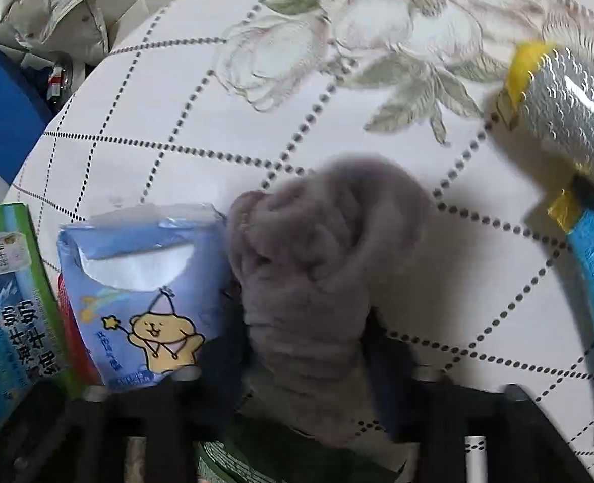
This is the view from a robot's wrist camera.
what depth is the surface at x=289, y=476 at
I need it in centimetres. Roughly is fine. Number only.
12
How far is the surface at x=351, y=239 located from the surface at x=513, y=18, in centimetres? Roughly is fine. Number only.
12
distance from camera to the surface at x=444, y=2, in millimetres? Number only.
88
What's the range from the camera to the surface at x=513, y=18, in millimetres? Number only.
79
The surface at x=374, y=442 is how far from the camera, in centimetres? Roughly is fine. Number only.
14
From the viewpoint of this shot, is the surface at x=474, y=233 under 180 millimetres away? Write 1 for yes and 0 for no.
1
